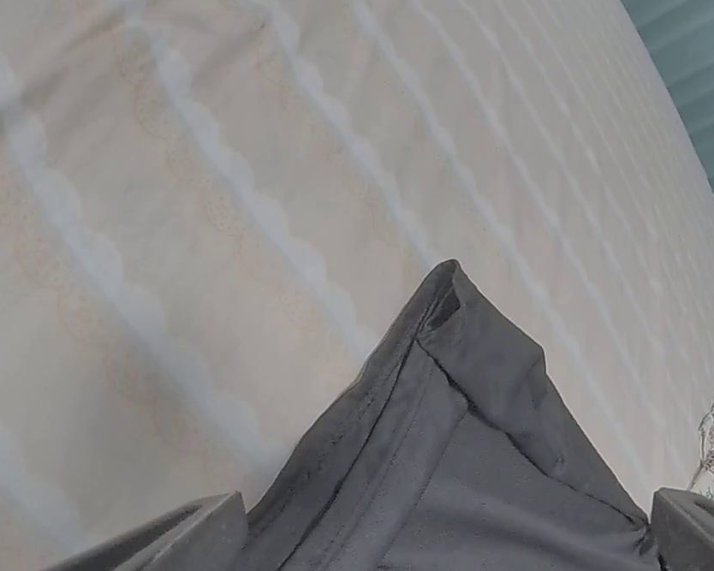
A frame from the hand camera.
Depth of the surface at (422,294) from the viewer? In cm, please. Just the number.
25.8
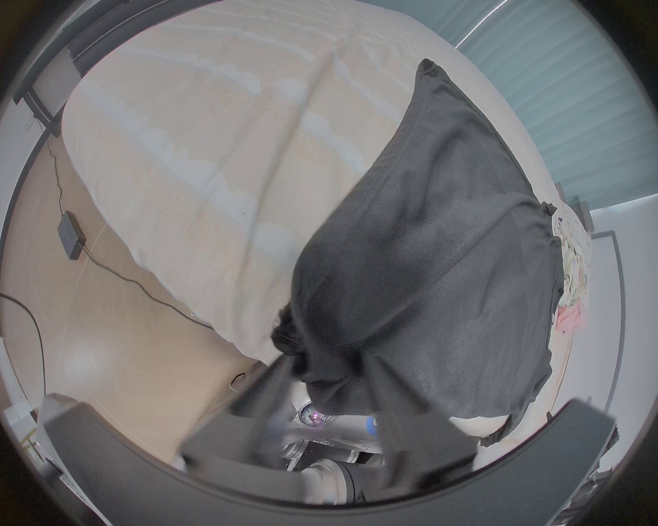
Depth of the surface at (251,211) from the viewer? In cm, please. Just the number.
8.3
